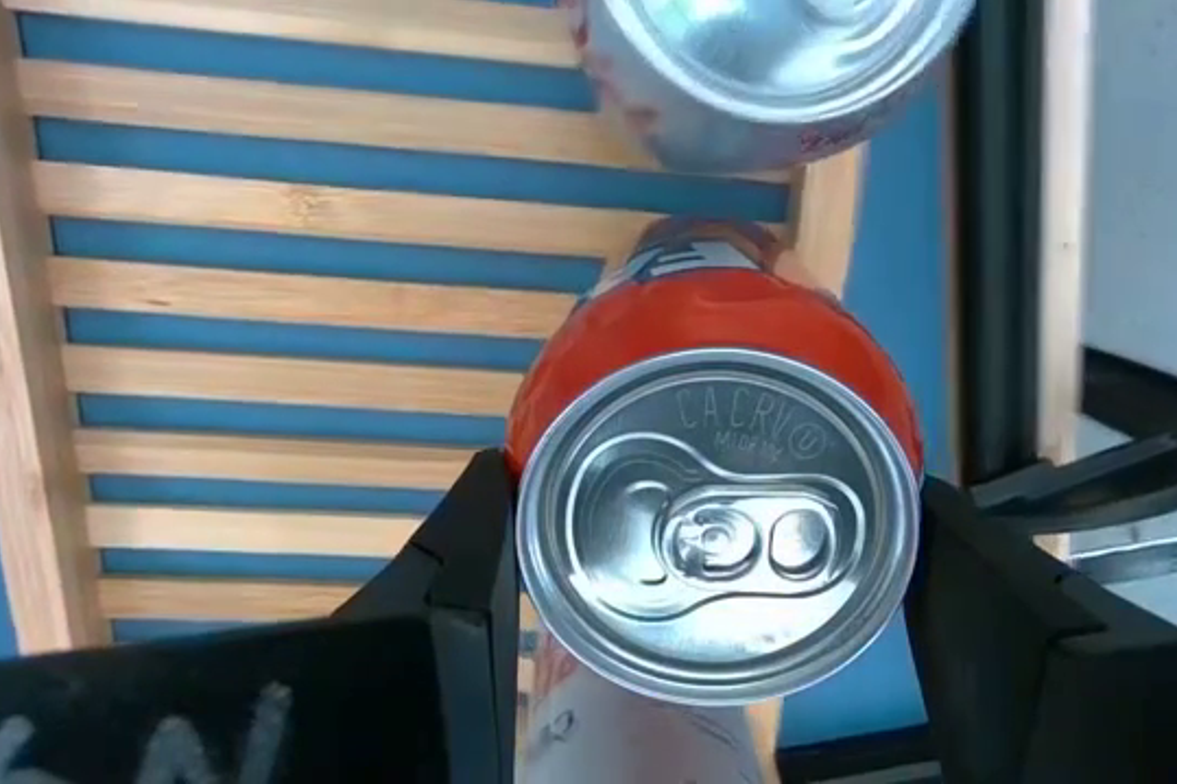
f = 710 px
How much is the width of the can at (717, 453)?
Approximately 61 mm
